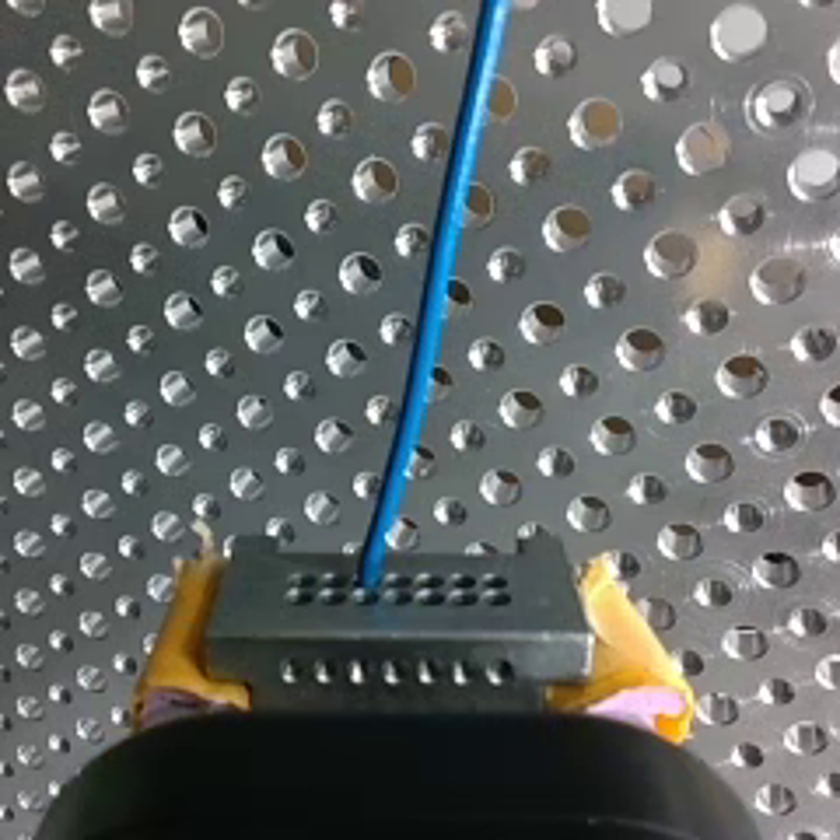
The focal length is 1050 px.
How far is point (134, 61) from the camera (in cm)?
21.8
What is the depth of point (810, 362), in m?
0.204
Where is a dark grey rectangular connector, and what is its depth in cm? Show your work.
Position in the image: (453, 638)
Edges: (211, 623), (586, 623)
Size in pixels = 586 − 211 = 375 px
Real size ≈ 4.1 cm
Depth = focal length × real size ÷ size in pixels = 1050 × 4.1 ÷ 375 = 11.5 cm
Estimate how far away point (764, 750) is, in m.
0.247
